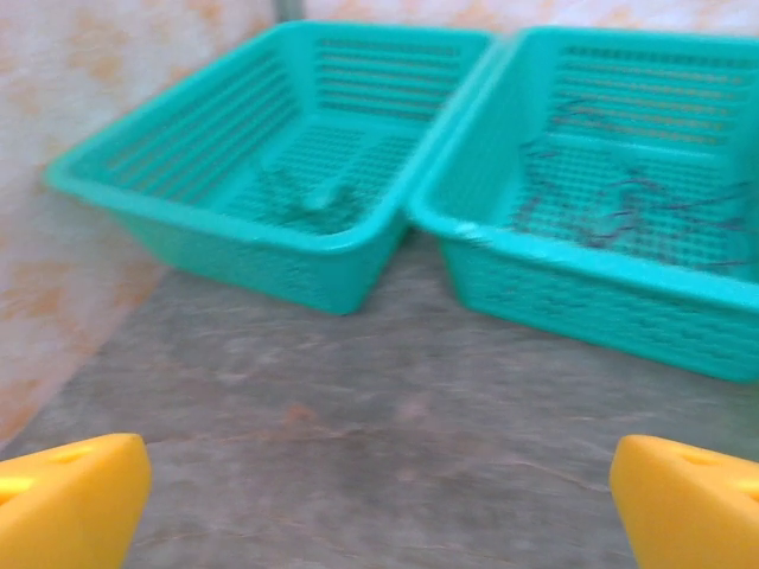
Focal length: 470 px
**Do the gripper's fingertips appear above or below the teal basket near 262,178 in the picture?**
below

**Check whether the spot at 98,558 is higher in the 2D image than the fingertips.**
nope

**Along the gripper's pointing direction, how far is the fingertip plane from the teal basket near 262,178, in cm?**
41.9

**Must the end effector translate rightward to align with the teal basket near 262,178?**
nope

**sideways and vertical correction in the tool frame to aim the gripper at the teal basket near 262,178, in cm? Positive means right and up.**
[-12.4, -4.0]

